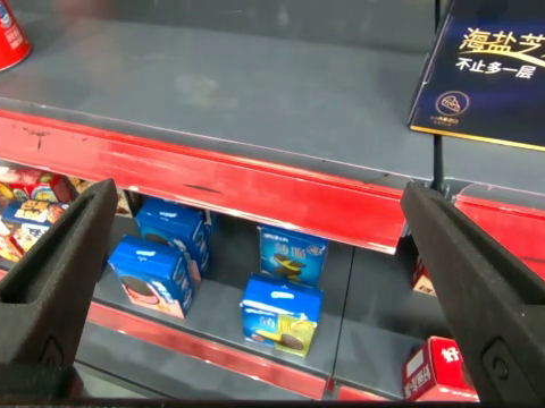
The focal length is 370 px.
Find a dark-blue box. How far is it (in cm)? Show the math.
Location: (281, 304)
Endpoints: (240, 304), (317, 324)
Apparent size = sqrt((317 - 240)**2 + (324 - 304)**2) = 80 px
True size ~ 10.4 cm
Depth = focal length * true size / apparent size = 370 * 10.4 / 80 = 48.1 cm
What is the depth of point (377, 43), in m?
0.328
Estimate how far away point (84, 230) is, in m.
0.091
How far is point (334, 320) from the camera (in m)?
0.595
